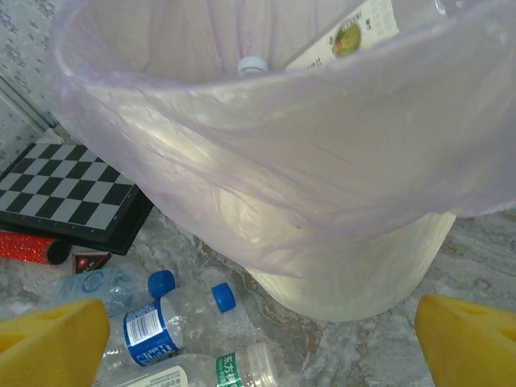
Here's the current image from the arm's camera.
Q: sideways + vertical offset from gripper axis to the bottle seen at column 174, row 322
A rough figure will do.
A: 9 cm to the left; 18 cm down
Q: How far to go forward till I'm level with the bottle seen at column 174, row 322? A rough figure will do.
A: Roughly 16 cm
